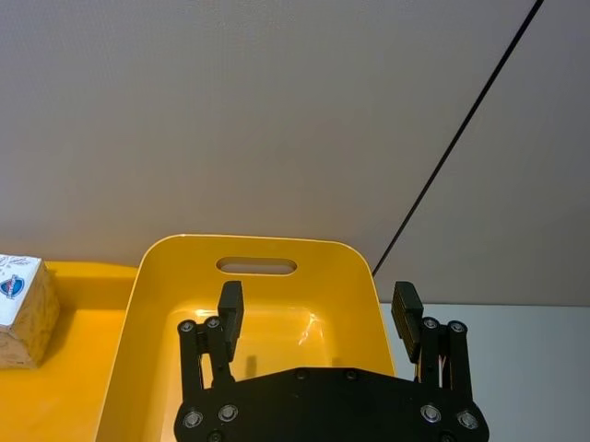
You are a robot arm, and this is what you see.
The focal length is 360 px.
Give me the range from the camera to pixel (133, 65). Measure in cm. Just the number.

20.6

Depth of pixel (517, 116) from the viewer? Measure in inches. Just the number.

9.8

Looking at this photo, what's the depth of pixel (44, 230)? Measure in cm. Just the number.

31.2

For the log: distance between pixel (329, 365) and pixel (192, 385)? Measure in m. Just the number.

0.288

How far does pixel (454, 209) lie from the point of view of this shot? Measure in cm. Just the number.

32.3

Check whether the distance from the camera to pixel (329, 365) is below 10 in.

No

